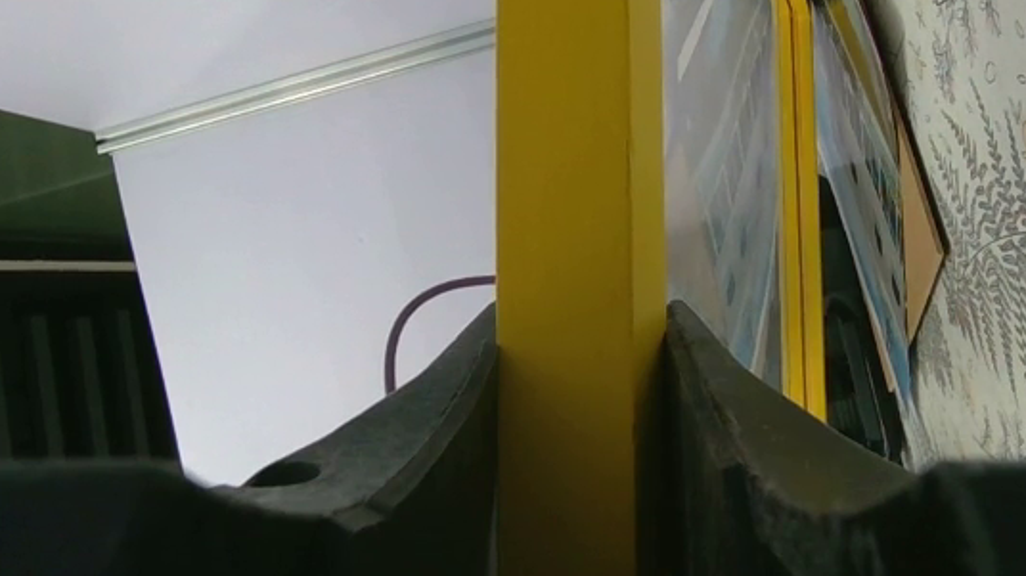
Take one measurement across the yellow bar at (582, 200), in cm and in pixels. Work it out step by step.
Actual size: about 2.3 cm
Opposite edges: (497, 201), (660, 200)
Size in pixels = sqrt((660 - 497)^2 + (201 - 200)^2) = 163 px
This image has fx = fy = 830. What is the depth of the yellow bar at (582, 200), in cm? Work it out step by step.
Distance from the camera = focal length * actual size / size in pixels = 830 * 2.3 / 163 = 11.7 cm
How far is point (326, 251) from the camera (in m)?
1.109
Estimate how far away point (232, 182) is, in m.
1.140
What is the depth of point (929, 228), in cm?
33.2
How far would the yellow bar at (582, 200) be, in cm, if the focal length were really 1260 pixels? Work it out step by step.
Distance from the camera = focal length * actual size / size in pixels = 1260 * 2.3 / 163 = 17.8 cm
